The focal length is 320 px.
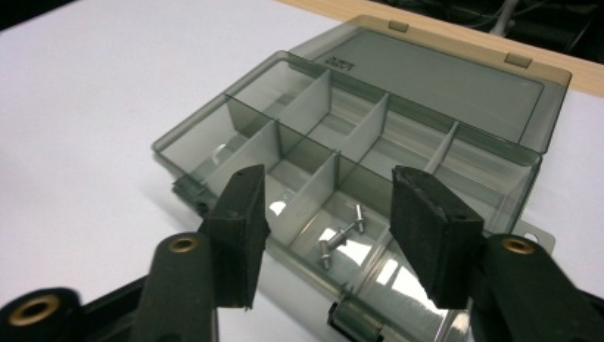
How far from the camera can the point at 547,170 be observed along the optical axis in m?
0.223

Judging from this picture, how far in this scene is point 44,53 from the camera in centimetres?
34.9

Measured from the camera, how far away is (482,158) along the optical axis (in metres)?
0.211

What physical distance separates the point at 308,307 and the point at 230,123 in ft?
0.473

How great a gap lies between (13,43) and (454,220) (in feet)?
1.624

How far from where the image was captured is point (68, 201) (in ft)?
0.747

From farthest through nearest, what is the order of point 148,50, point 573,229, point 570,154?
point 148,50
point 570,154
point 573,229

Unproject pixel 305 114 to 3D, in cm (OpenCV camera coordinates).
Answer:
(0.3, -4.2, 23.6)

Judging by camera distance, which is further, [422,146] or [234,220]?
[422,146]

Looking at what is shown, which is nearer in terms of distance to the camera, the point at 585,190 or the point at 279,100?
the point at 585,190

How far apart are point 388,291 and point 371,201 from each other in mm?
53

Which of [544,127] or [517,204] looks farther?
[544,127]

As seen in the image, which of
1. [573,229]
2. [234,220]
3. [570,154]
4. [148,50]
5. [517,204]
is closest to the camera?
[234,220]

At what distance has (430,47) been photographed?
0.300 m

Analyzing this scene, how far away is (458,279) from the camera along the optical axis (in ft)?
0.232

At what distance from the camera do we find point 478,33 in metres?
0.352

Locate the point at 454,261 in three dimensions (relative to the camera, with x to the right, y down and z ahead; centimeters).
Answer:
(3.3, 2.0, 7.0)

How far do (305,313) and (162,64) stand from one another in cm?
28.1

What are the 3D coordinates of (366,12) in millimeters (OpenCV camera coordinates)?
(75, -186, 374)

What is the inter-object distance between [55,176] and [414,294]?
0.875 ft

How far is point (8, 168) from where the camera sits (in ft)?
0.818

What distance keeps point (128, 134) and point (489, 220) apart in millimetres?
276

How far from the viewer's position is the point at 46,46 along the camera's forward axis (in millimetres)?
359
